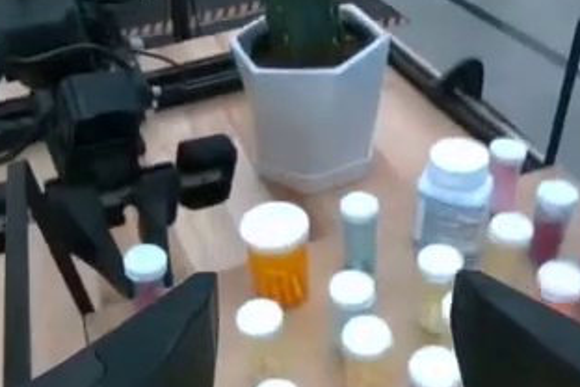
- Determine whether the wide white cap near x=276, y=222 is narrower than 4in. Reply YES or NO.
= YES.
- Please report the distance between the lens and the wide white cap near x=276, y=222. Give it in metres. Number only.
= 0.398
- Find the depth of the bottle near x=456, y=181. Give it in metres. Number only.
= 0.404
